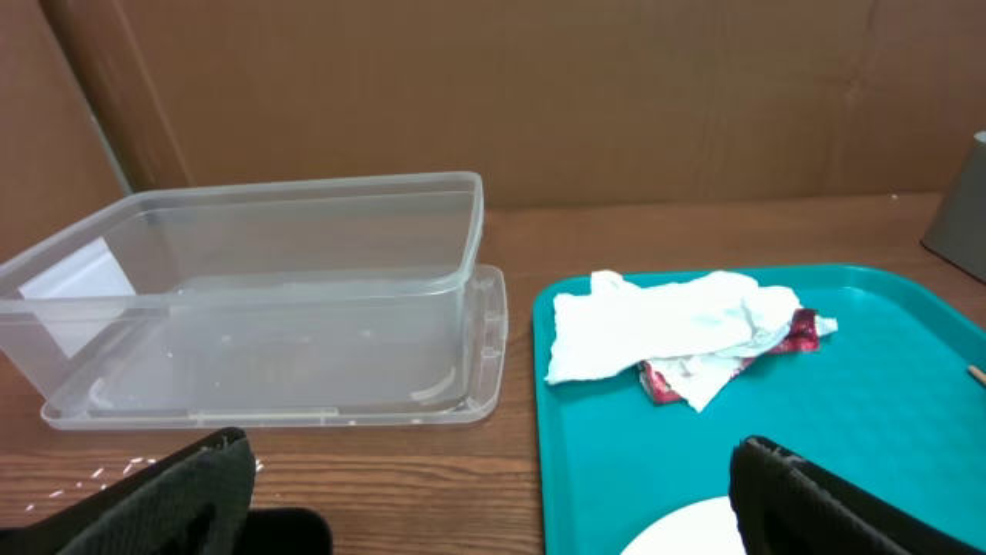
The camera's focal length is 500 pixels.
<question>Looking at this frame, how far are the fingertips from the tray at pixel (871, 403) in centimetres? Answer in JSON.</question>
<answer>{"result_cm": 31.6}</answer>
